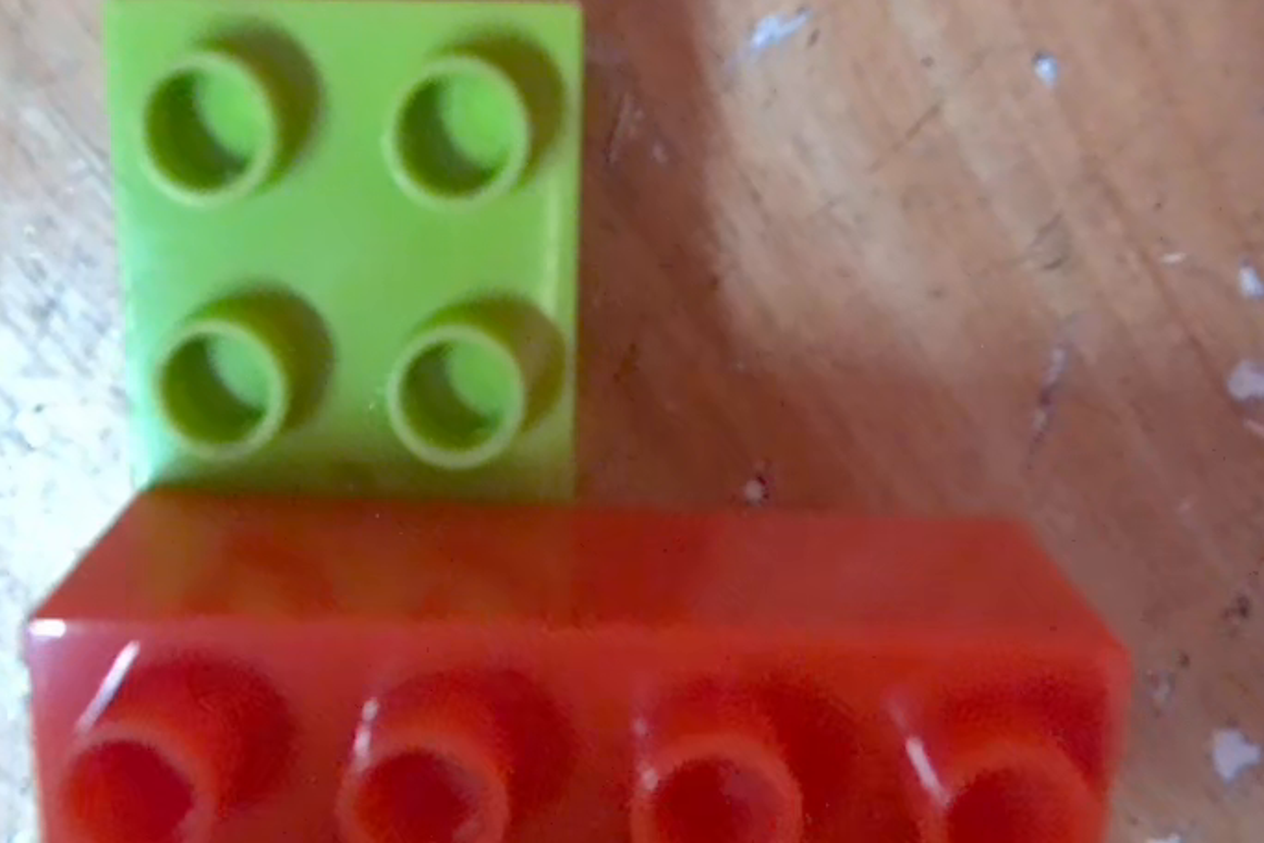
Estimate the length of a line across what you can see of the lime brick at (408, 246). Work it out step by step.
Physical size ≈ 3.0 cm
Edges: (119, 242), (577, 249)
Size in pixels = sqrt((577 - 119)^2 + (249 - 242)^2) = 458 px
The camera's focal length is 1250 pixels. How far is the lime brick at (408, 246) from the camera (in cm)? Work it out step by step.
Depth = focal length * physical size / size in pixels = 1250 * 3.0 / 458 = 8.2 cm
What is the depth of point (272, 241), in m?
0.082
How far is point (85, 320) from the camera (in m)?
0.106
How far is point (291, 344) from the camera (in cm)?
8.3
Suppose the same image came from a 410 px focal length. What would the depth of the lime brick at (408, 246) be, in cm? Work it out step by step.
Depth = focal length * physical size / size in pixels = 410 * 3.0 / 458 = 2.7 cm
